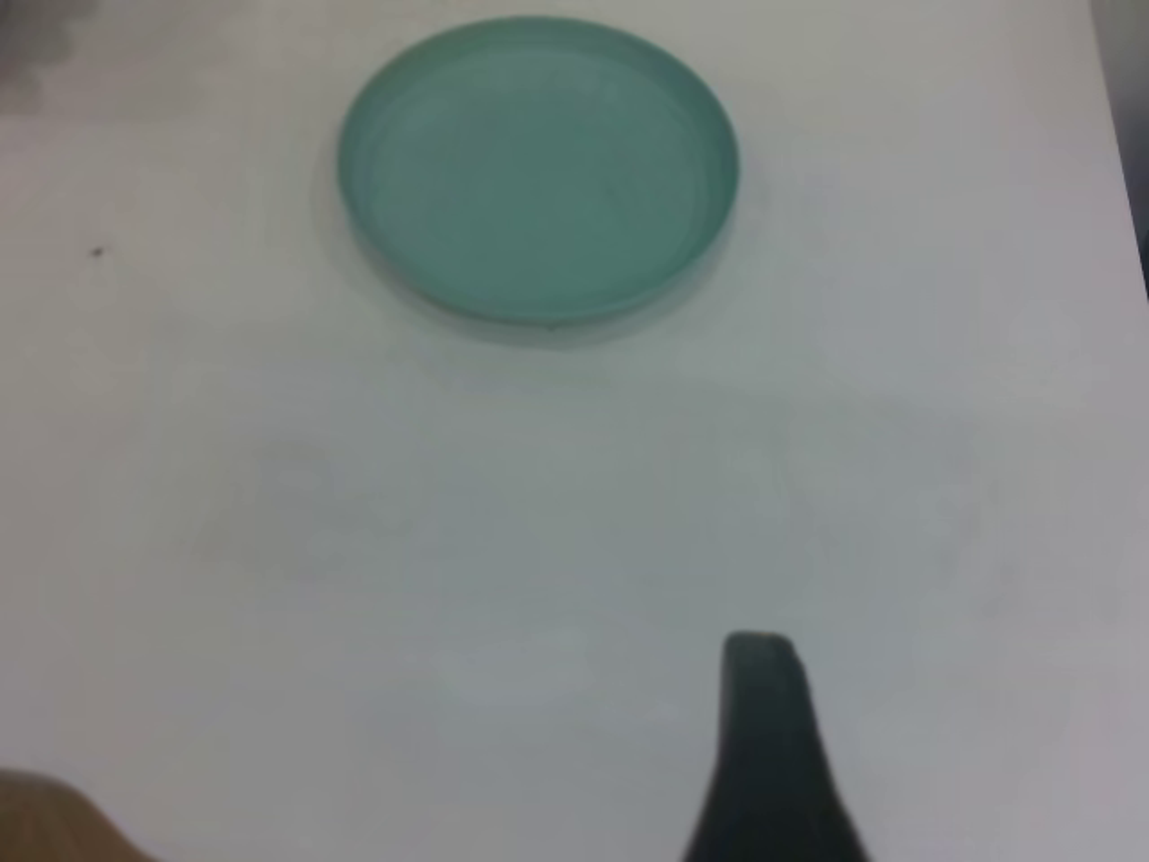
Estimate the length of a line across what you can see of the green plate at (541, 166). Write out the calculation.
Real size ≈ 20.1 cm
Opposite edges: (340, 170), (736, 170)
Size in the image = 736 - 340 = 396 px
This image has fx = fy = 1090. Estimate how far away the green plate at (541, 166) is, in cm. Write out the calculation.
Distance = focal length · real size / size in the image = 1090 · 20.1 / 396 = 55.3 cm
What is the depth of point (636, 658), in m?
0.441
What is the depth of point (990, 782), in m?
0.421
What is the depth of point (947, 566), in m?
0.467
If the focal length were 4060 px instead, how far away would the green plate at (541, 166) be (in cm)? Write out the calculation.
Distance = focal length · real size / size in the image = 4060 · 20.1 / 396 = 206.1 cm
